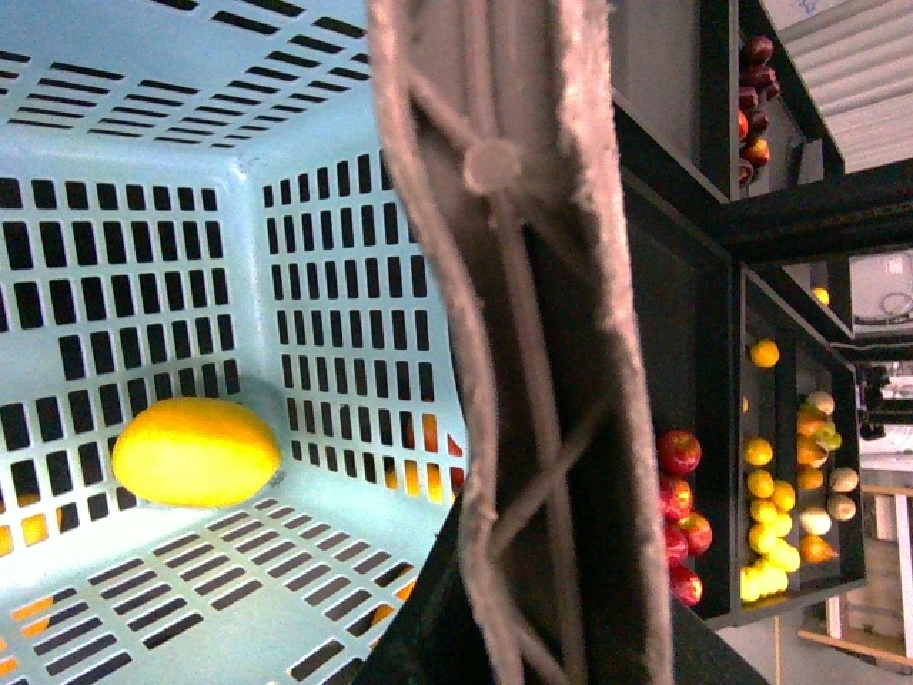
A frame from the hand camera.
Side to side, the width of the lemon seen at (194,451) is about 5 cm.
